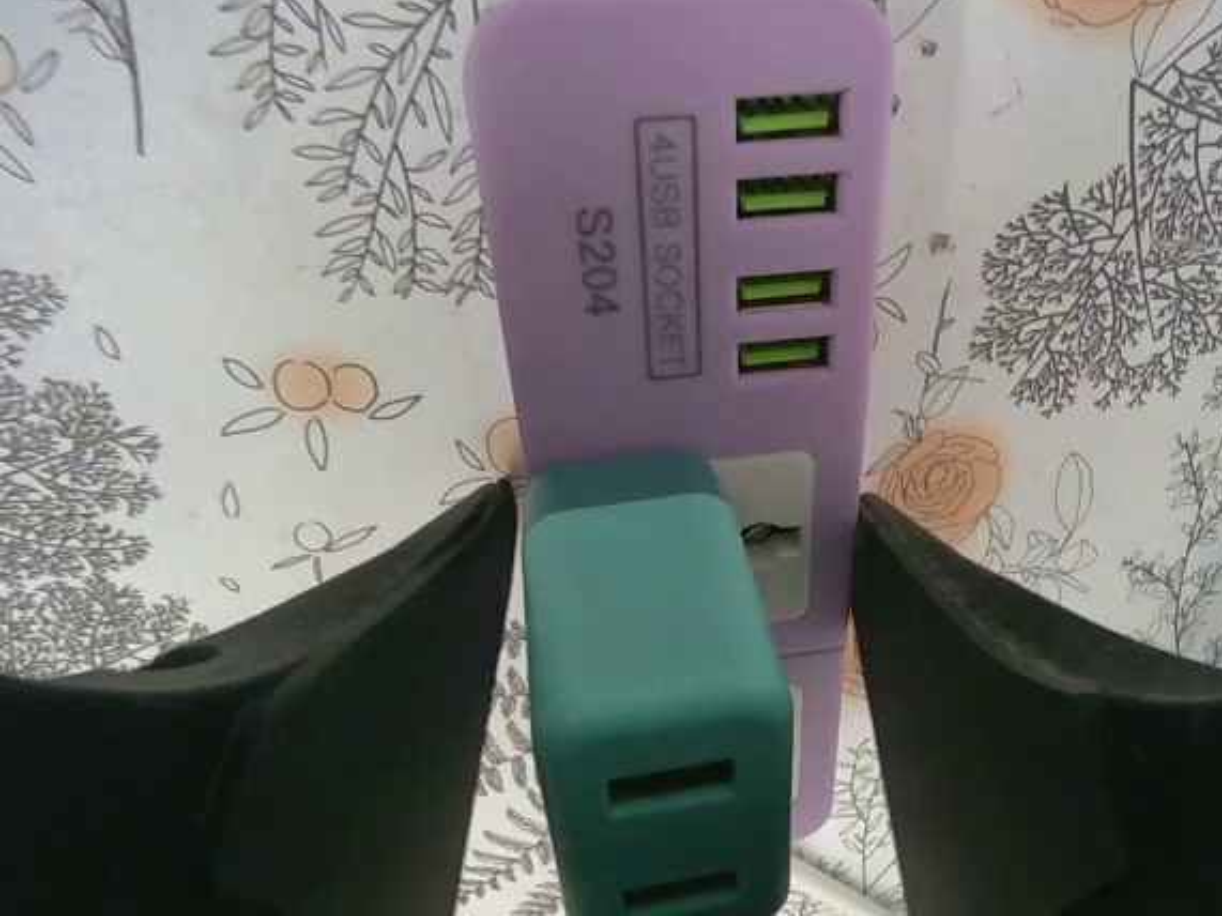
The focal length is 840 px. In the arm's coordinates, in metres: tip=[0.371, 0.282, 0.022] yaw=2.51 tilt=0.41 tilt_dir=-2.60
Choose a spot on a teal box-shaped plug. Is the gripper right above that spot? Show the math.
Teal box-shaped plug: pixel (664, 711)
Where the gripper would land: (679, 507)
Offset right in the picture ≈ -0.010 m
Offset up in the picture ≈ 0.019 m, ignoring height (the point only appears below the landing spot because of the viewpoint)
Picture right, in the arm's axes = (cos(yaw), sin(yaw)) = (cos(2.51), sin(2.51)) = (-0.807, 0.590)
Picture up, in the arm's axes = (-sin(yaw), cos(yaw)) = (-0.590, -0.807)
Move = offset right × picture right + offset up × picture up = -0.010 × (-0.807, 0.590) + 0.019 × (-0.590, -0.807) = (-0.003, -0.021) m
Target = tip + move = (0.371, 0.282) + (-0.003, -0.021) = (0.368, 0.261) m
Distance to move = √((-0.003)² + (-0.021)²) = 0.021 m
Lined up (within 0.02 m)? 0.021 ≥ 0.02, so no
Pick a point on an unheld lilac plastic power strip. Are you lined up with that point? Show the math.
Unheld lilac plastic power strip: pixel (681, 123)
Where the gripper would land: (679, 507)
Offset right in the picture ≈ -0.003 m
Offset up in the picture ≈ 0.070 m
Picture right, in the arm's axes = (cos(yaw), sin(yaw)) = (cos(2.51), sin(2.51)) = (-0.807, 0.590)
Picture up, in the arm's axes = (-sin(yaw), cos(yaw)) = (-0.590, -0.807)
Move = offset right × picture right + offset up × picture up = -0.003 × (-0.807, 0.590) + 0.070 × (-0.590, -0.807) = (-0.039, -0.058) m
Target = tip + move = (0.371, 0.282) + (-0.039, -0.058) = (0.332, 0.224) m
Distance to move = √((-0.039)² + (-0.058)²) = 0.070 m
Lined up (within 0.02 m)? 0.070 ≥ 0.02, so no
